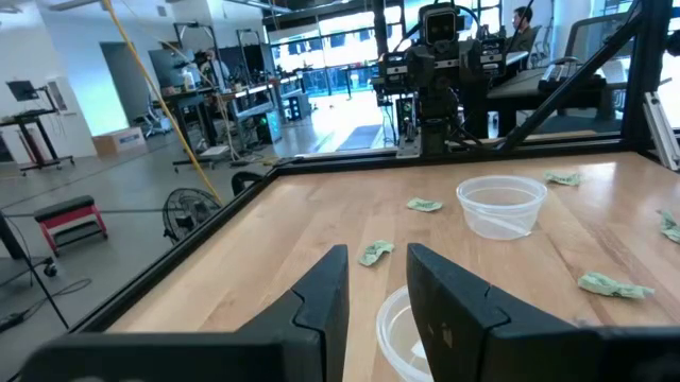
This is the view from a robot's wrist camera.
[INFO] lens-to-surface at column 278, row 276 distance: 1.4 feet
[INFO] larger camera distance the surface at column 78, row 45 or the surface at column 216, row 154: the surface at column 78, row 45
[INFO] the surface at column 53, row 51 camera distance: 16.0 feet
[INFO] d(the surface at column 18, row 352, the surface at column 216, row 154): 9.3 feet
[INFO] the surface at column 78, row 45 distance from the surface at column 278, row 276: 21.0 feet
